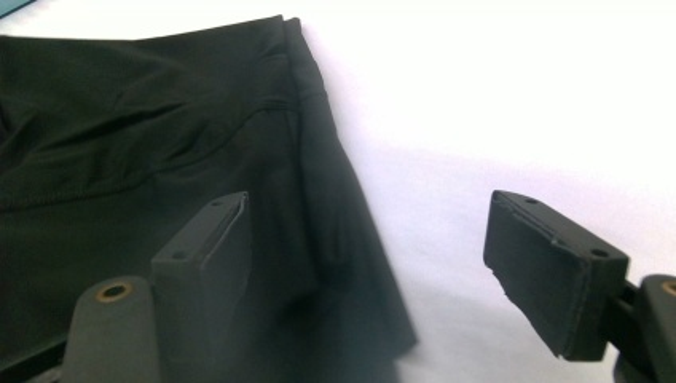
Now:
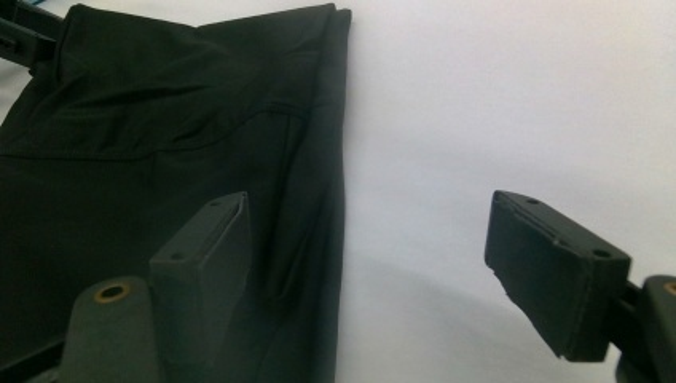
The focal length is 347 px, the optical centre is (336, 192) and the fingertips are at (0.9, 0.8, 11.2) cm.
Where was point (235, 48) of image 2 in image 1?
[196, 62]
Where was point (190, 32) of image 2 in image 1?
[133, 49]
